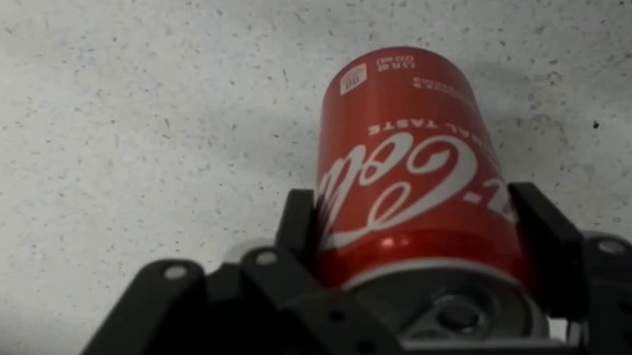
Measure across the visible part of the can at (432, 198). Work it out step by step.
True size ≈ 5.0 cm
Endpoints: (320, 228), (503, 180)
Size in the image = √((503 − 320)² + (228 − 180)²) = 189 px
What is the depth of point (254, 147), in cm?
29.0
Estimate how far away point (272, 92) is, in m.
0.27
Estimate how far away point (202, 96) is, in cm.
27.7
